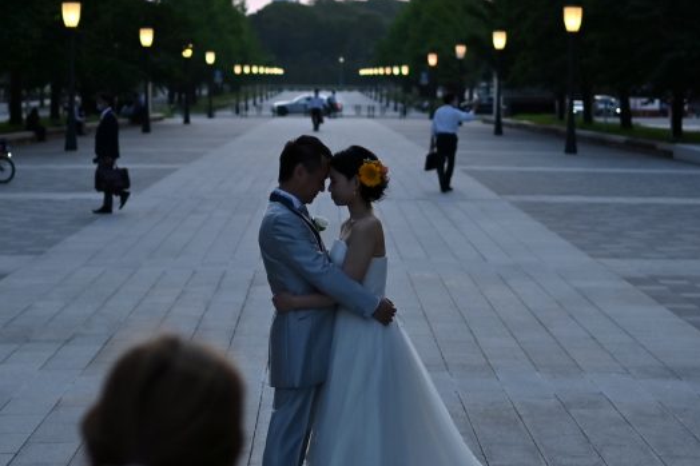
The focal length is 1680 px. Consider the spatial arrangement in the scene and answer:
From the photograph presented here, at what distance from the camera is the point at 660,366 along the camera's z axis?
10.7m

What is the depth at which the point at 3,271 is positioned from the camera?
51.5 feet

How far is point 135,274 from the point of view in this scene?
1551cm

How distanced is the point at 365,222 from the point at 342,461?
0.92 m

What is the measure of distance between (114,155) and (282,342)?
52.6ft

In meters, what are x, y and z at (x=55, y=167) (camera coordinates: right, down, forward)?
(-6.09, -1.35, 34.61)

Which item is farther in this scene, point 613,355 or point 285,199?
point 613,355

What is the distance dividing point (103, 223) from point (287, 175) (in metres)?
15.0

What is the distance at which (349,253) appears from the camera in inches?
254

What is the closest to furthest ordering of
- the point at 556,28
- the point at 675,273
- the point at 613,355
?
the point at 613,355 < the point at 675,273 < the point at 556,28

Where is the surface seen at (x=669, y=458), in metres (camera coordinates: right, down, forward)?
(1.54, 1.09, 8.11)

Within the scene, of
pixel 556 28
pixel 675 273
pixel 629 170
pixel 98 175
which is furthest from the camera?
pixel 556 28

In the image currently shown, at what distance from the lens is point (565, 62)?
59.0 metres

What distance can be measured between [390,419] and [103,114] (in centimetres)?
1663

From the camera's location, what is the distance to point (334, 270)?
637cm

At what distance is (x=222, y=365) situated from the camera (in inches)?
80.9

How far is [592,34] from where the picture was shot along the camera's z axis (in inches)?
1960

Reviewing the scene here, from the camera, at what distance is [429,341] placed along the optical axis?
1170cm

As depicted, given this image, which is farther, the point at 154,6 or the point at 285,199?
the point at 154,6

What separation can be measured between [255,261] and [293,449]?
1017 cm

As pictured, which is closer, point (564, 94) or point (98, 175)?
point (98, 175)

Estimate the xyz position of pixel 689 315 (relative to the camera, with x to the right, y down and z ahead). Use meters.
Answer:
(2.64, 0.64, 13.08)

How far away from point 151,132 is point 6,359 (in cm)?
4950
